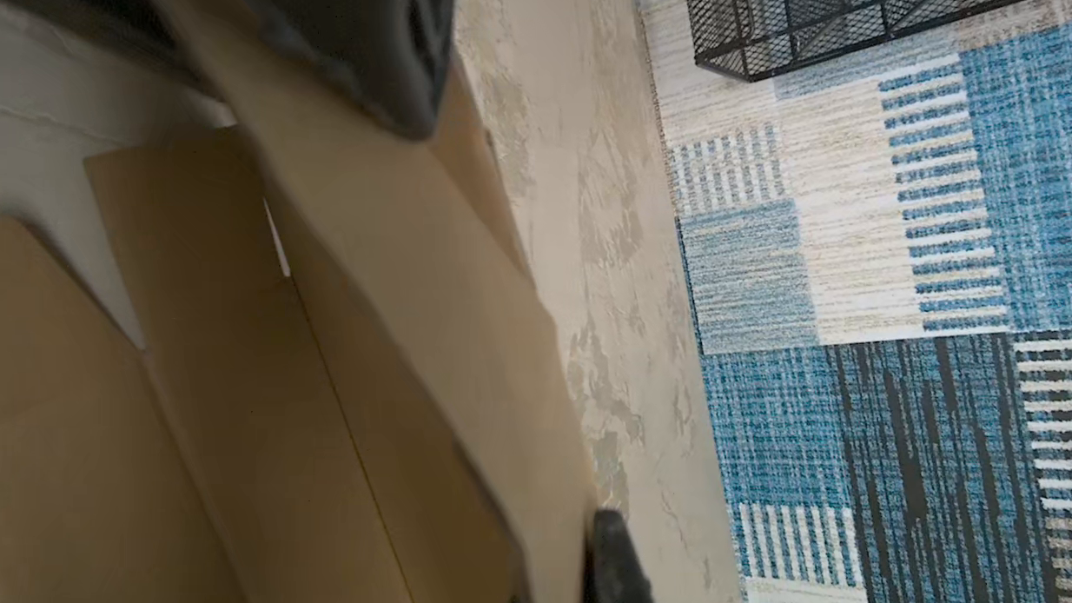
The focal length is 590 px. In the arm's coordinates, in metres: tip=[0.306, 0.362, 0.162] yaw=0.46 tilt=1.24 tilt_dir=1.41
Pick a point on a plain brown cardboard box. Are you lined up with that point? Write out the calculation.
Plain brown cardboard box: at (222, 536)
Where the gripper would land if lowered straight down: (138, 525)
Gap right in the image ≈ 0.024 m
Gap up in the image ≈ -0.003 m
Image right, in the arm's axes = (cos(yaw), sin(yaw)) = (cos(0.46), sin(0.46)) = (0.896, 0.444)
Image up, in the arm's axes = (-sin(yaw), cos(yaw)) = (-0.444, 0.896)
Move = gap right × image right + gap up × image up = 0.024 × (0.896, 0.444) + (-0.003) × (-0.444, 0.896) = (0.023, 0.008) m
New position = tip + move = (0.306, 0.362) + (0.023, 0.008) = (0.329, 0.370) m
Distance to move = √(0.023² + 0.008²) = 0.024 m
Lined up (within 0.02 m)? 0.024 ≥ 0.02, so no
